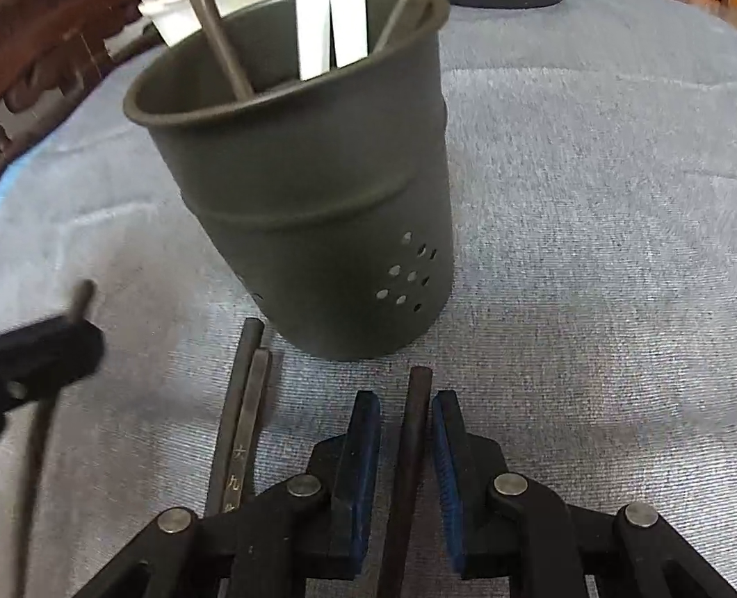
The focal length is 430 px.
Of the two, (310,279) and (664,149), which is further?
(664,149)

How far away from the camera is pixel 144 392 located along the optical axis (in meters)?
0.155

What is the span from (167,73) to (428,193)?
3.16 inches

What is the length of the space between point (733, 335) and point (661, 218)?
6.3 centimetres

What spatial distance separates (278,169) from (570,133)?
182 millimetres

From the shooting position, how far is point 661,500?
0.321ft

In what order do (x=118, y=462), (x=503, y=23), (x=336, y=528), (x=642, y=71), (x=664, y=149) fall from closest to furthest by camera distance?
(x=336, y=528)
(x=118, y=462)
(x=664, y=149)
(x=642, y=71)
(x=503, y=23)

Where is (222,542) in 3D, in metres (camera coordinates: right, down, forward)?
(-0.029, 0.047, 0.069)

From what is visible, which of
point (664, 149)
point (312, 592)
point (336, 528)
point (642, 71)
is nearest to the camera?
point (336, 528)

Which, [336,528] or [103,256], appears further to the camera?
[103,256]

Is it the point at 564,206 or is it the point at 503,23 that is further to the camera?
the point at 503,23

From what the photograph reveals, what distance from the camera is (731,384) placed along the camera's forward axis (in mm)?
110

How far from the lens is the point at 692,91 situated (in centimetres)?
20.7

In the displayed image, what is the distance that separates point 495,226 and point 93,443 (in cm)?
19.3

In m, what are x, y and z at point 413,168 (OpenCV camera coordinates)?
(0.010, -0.030, 0.093)

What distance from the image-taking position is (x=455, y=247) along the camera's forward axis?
16.6 cm

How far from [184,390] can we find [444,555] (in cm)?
11.0

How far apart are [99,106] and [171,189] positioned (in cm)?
26.2

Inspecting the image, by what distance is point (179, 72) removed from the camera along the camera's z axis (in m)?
0.101

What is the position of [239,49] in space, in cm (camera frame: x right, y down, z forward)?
(-4.2, -7.7, 11.2)

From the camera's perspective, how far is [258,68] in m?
0.118

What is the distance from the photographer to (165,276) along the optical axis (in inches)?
7.45

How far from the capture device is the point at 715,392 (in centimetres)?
11.0
